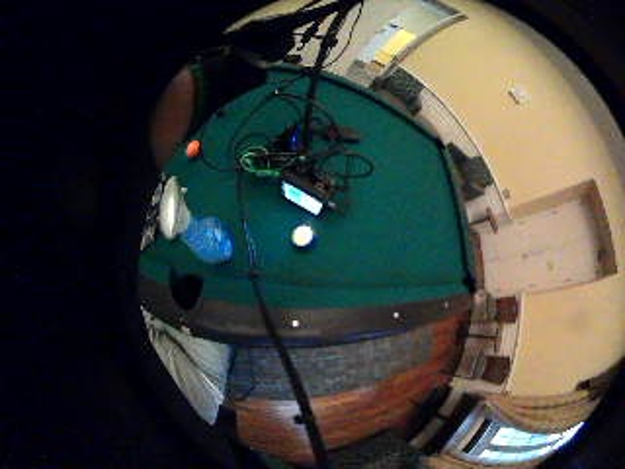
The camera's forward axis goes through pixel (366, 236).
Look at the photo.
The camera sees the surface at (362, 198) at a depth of 49.8 centimetres.
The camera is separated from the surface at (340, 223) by 44.4 centimetres.
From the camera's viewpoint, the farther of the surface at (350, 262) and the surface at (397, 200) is the surface at (397, 200).
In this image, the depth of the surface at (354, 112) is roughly 61.2 centimetres.
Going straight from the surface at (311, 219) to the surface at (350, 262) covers 15.6 centimetres.
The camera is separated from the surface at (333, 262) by 40.6 centimetres.
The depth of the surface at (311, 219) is 40.9 centimetres.
